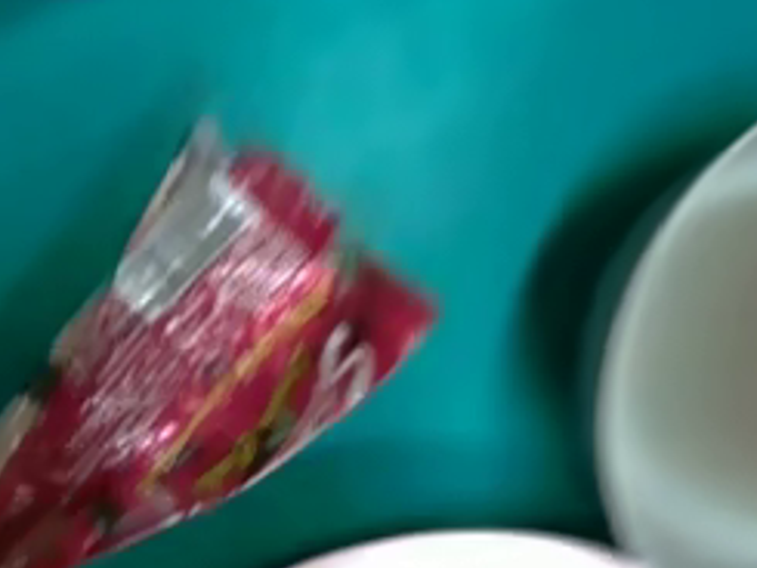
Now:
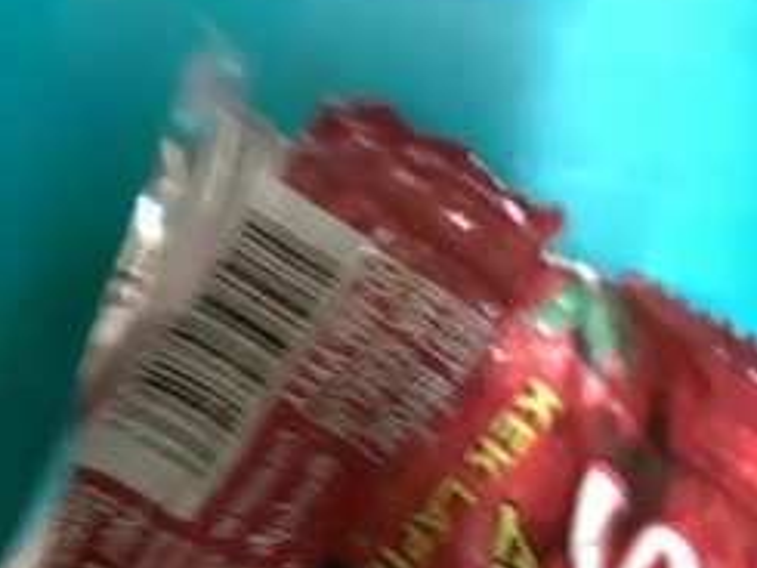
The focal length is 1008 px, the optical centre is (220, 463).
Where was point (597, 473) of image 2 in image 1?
[337, 330]
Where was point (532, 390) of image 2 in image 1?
[315, 293]
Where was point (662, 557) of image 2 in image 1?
[355, 363]
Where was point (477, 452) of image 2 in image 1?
[288, 316]
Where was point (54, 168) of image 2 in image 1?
[115, 152]
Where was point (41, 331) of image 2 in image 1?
[90, 230]
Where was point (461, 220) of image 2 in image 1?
[298, 212]
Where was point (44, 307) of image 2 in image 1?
[95, 218]
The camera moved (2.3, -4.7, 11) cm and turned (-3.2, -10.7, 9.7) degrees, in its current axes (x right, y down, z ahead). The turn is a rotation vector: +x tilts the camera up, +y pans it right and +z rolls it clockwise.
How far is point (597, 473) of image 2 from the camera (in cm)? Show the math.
In image 1: (337, 330)
Lens distortion: small
Without the rotation = (337, 330) rotated by (3.2, 10.7, -9.7) degrees = (505, 231)
Disparity in y = 231 − 473 = -242 px
Pixels from centre = 231 − 463 = -232 px
Depth = (focal length × move down − pixels from centre × move ahead) / disparity = (1008 × (-4.7) − (-232) × 11) / (-242) = (-4737.6 − (-2552)) / (-242) = -2185.6 / (-242) = 9.0 cm
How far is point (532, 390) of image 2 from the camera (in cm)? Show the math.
In image 1: (315, 293)
Lens distortion: small
Without the rotation = (315, 293) rotated by (3.2, 10.7, -9.7) degrees = (475, 197)
Disparity in y = 197 − 390 = -193 px
Pixels from centre = 197 − 463 = -266 px
Depth = (focal length × move down − pixels from centre × move ahead) / disparity = (1008 × (-4.7) − (-266) × 11) / (-193) = (-4737.6 − (-2926)) / (-193) = -1811.6 / (-193) = 9.4 cm
